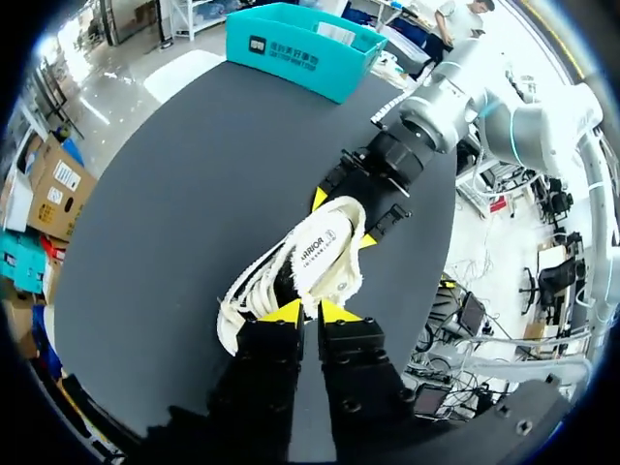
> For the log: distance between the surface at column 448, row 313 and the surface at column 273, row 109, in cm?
116.5 centimeters
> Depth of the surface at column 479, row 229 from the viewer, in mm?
1460 millimeters
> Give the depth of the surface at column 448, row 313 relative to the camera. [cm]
84.5 centimeters
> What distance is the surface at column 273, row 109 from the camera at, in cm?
35.3 centimeters
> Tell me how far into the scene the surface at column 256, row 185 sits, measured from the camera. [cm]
30.6 centimeters
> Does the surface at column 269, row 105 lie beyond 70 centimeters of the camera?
no
